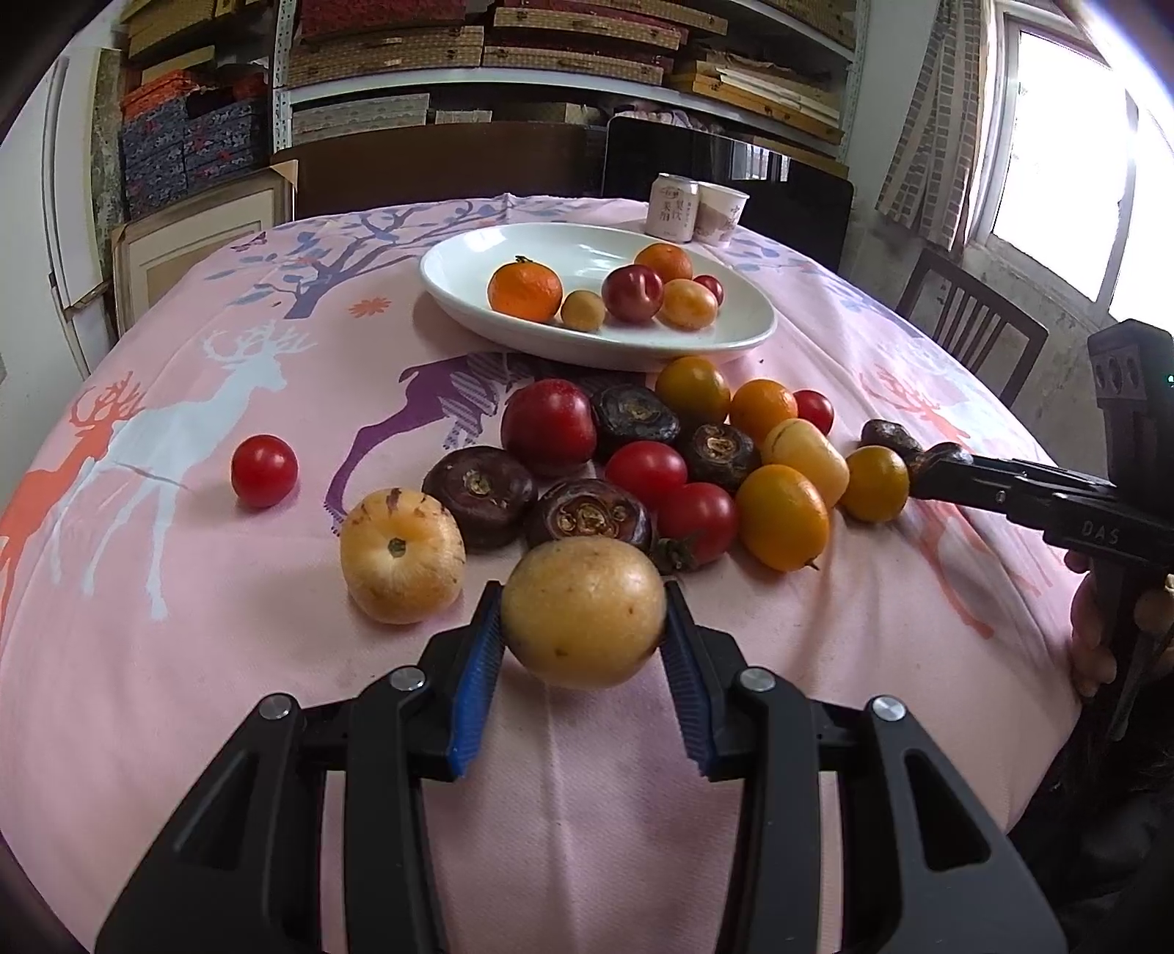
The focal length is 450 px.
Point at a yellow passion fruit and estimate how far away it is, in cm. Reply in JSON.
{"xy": [584, 613], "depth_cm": 9.4}
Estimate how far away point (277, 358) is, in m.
0.233
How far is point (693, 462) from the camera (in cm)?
18.1
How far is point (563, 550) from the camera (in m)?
0.106
